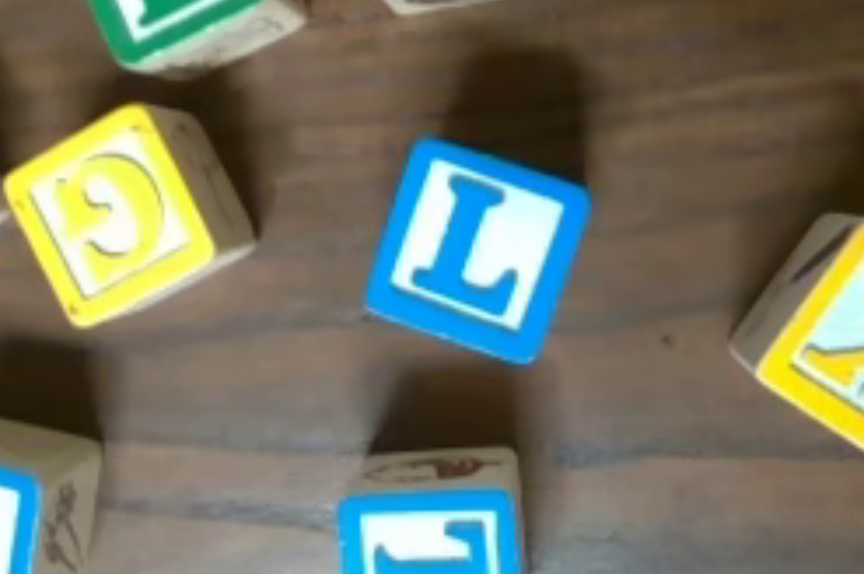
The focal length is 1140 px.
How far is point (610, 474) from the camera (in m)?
0.21
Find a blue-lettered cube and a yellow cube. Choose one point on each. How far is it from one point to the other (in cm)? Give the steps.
Blue-lettered cube: at (484, 225), depth ≈ 18.4 cm
Yellow cube: at (127, 201), depth ≈ 19.5 cm
Offset in the image plane ≈ 6.0 cm
Depth offset = 19.5 − 18.4 = 1.1 cm
Total distance = √(offset in the image plane² + depth offset²) = √(6.0² + 1.1²) = 6.1 cm
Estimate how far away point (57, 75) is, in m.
0.23
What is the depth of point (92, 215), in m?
0.20
